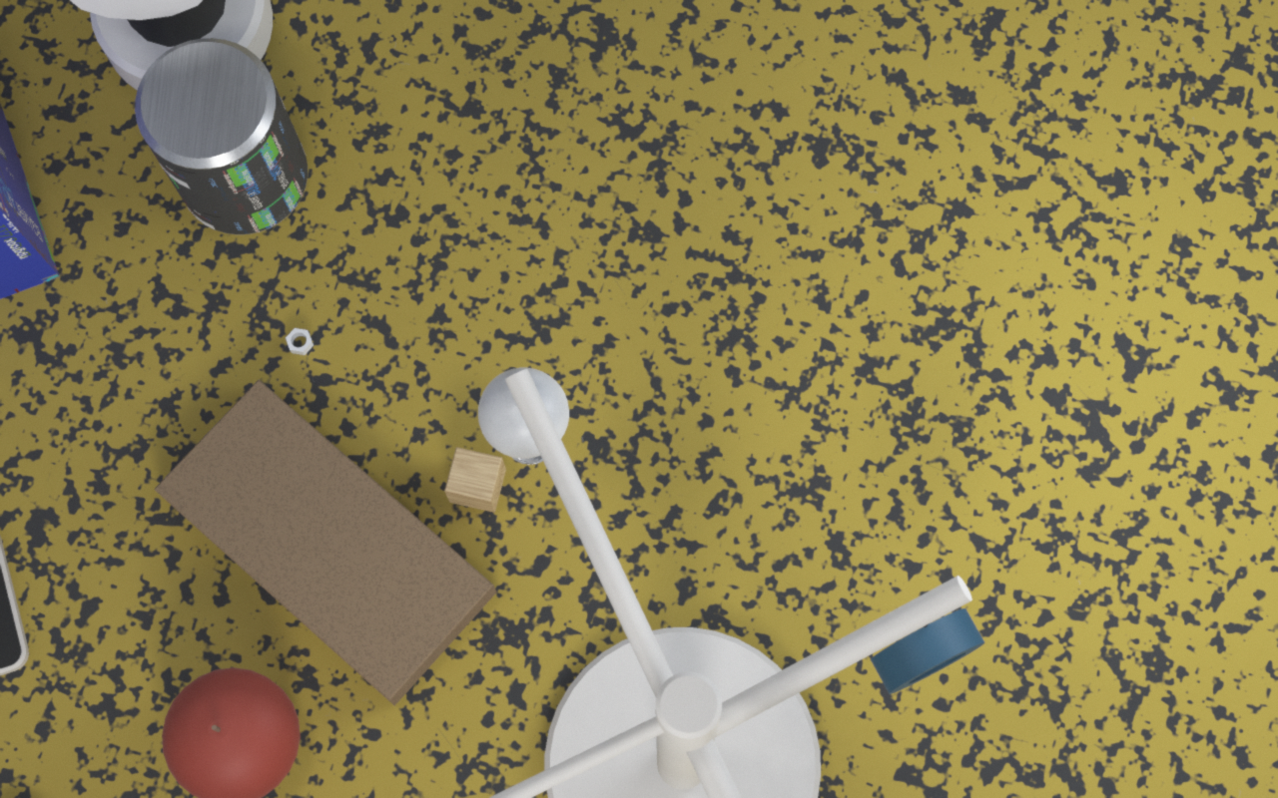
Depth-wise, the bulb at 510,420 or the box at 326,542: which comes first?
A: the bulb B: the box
A: the bulb
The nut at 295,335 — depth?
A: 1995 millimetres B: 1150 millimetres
B: 1150 millimetres
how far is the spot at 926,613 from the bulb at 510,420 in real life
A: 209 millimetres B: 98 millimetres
A: 209 millimetres
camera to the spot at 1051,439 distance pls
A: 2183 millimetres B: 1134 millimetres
B: 1134 millimetres
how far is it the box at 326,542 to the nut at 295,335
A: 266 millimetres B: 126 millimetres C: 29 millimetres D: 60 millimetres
B: 126 millimetres
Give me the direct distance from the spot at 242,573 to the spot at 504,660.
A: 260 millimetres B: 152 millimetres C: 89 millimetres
B: 152 millimetres
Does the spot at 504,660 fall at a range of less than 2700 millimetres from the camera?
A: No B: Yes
B: Yes
